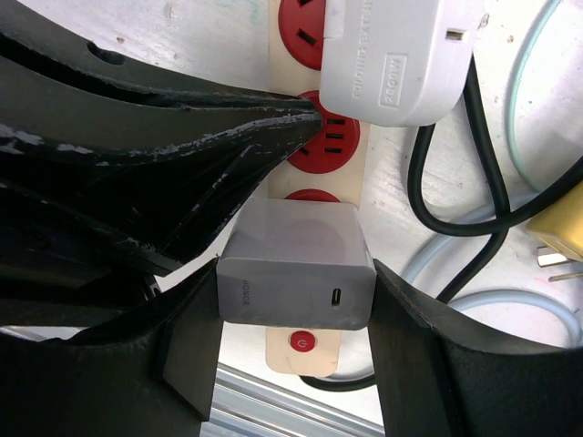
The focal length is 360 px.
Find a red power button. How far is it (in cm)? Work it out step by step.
Location: (301, 341)
Endpoints: (290, 341), (316, 341)
Apparent size = 316 - 290 = 26 px
Physical size ≈ 1.5 cm
Distance from the camera = focal length * physical size / apparent size = 360 * 1.5 / 26 = 20.8 cm
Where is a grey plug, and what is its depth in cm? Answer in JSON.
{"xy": [296, 278], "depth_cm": 12.0}
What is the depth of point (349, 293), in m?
0.12
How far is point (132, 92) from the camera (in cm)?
9.1
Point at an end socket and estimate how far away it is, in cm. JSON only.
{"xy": [314, 193], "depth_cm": 16.8}
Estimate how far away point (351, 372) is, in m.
0.27
